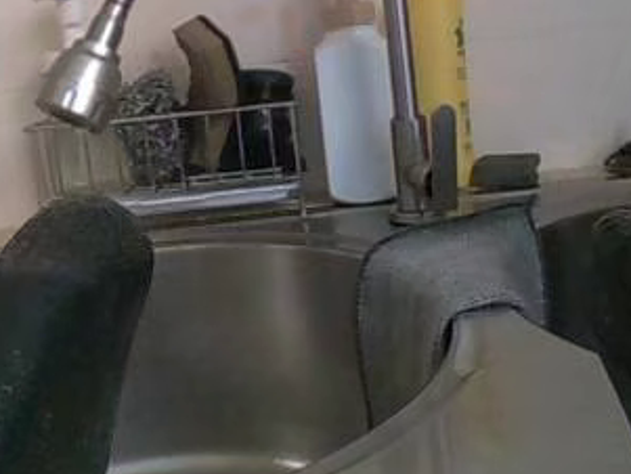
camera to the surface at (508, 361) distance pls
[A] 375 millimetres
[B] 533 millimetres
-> A
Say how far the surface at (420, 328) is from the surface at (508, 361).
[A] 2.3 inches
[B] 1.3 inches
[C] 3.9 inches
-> C
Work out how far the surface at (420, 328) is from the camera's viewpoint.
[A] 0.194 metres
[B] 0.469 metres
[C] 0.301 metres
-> B
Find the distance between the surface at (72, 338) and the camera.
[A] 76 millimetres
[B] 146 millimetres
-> A
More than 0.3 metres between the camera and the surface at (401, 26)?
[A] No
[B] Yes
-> B
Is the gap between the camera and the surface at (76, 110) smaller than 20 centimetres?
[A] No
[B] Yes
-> A
